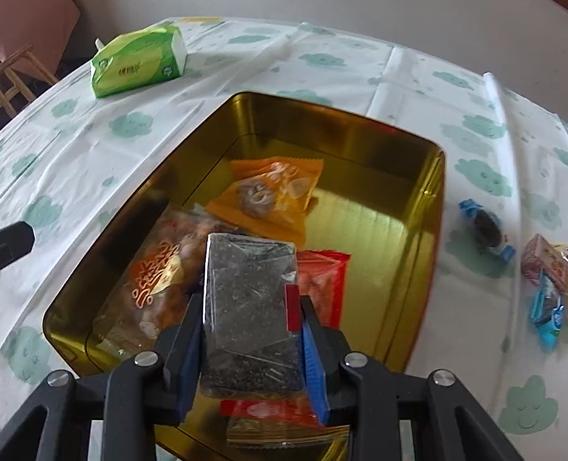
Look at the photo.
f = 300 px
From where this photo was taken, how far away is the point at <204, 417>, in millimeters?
Its depth is about 143 mm.
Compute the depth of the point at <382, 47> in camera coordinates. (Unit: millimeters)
416 mm from the camera.
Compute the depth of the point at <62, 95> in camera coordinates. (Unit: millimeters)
Depth: 377 mm.
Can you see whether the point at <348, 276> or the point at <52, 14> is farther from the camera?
It would be the point at <52, 14>.
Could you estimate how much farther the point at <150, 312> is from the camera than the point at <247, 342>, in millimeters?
About 47 mm.
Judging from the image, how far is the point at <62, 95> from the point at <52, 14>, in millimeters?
The distance is about 1855 mm.
